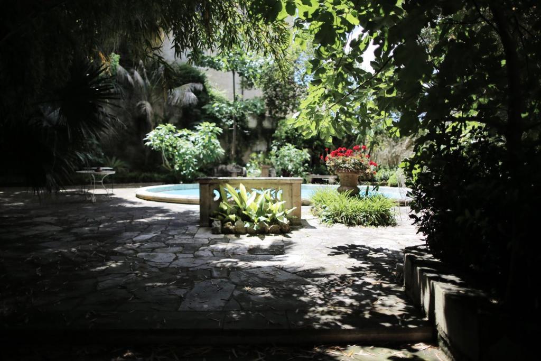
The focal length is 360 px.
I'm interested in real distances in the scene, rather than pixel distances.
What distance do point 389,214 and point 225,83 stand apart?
1626 centimetres

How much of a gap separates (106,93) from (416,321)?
15.1ft

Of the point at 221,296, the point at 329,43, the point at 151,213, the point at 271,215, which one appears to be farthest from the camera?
the point at 151,213

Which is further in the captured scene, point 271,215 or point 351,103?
point 271,215

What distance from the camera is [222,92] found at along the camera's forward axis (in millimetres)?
18391

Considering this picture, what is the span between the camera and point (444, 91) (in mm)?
1942

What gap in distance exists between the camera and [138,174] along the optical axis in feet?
51.8

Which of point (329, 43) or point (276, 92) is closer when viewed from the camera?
point (329, 43)

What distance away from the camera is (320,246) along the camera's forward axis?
4.82 m

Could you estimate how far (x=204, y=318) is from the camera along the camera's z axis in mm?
2641

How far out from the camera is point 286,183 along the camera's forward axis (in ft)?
20.3

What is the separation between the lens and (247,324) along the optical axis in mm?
2557

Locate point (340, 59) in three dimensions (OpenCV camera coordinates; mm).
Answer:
(541, -932, 2822)

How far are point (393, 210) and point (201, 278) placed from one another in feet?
15.3

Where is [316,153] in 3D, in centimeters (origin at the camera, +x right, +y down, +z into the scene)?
(209, -126, 1672)

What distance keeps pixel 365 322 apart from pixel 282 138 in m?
13.8

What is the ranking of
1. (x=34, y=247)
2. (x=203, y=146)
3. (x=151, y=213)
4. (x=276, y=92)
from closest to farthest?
(x=34, y=247) → (x=151, y=213) → (x=203, y=146) → (x=276, y=92)

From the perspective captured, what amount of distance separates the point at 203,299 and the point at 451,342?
1.83 m

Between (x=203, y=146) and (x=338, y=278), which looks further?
(x=203, y=146)

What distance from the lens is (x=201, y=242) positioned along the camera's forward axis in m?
4.97

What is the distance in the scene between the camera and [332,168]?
8.45 metres

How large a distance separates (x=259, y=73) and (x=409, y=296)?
14.7m

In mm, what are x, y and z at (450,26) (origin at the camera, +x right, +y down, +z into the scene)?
(1284, -1094, 2598)
